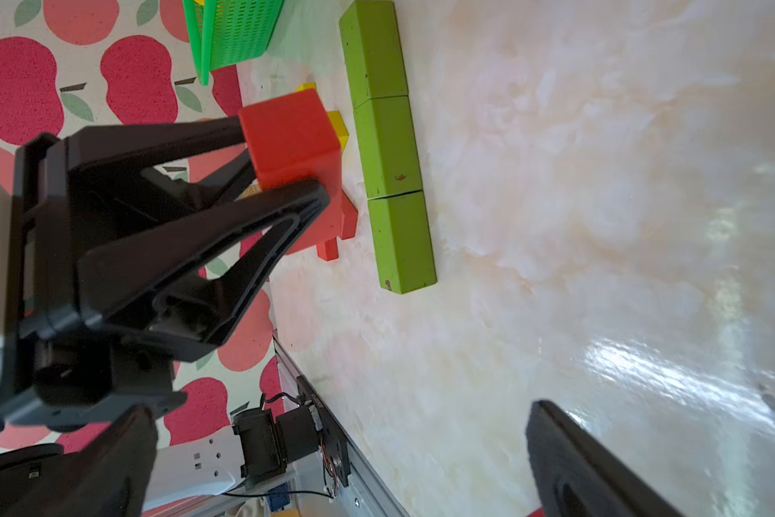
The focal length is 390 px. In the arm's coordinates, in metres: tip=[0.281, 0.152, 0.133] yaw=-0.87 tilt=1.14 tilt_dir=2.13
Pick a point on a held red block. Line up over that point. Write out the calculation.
Held red block: pixel (289, 140)
Spot straight below the gripper: (651, 302)
Error right in the image ~ -0.061 m
Error up in the image ~ 0.055 m
Image right, in the arm's axes = (cos(yaw), sin(yaw)) = (cos(-0.87), sin(-0.87)) = (0.645, -0.764)
Image up, in the arm's axes = (-sin(yaw), cos(yaw)) = (0.764, 0.645)
Move = error right * image right + error up * image up = -0.061 * (0.645, -0.764) + 0.055 * (0.764, 0.645) = (0.003, 0.082) m
Goal = tip + move = (0.281, 0.152) + (0.003, 0.082) = (0.284, 0.234) m
Length of the move = sqrt(0.003**2 + 0.082**2) = 0.082 m
Lined up before the move (within 0.02 m)? 0.082 >= 0.02, so no
